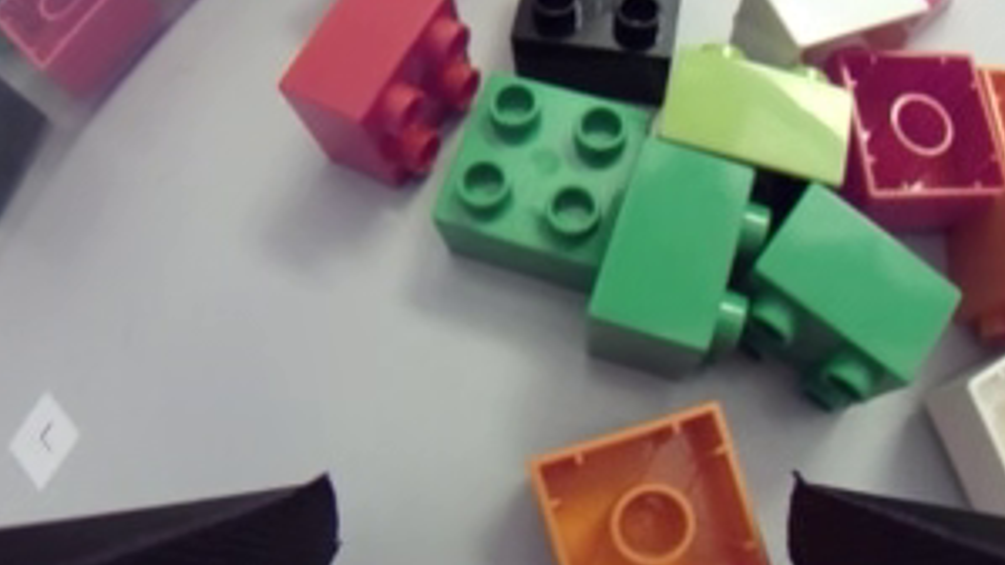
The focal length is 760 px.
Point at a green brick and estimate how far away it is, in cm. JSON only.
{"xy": [848, 304], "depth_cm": 11.3}
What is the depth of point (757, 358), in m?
0.14
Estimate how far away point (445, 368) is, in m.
0.14
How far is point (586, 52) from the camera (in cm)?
14.1
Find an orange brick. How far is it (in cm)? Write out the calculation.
Pixel: (640, 492)
Endpoints: (557, 555), (746, 495)
Size in pixels = √((746 − 557)² + (555 − 495)²) = 198 px
Real size ≈ 3.2 cm
Depth = focal length × real size / size in pixels = 760 × 3.2 / 198 = 12.3 cm
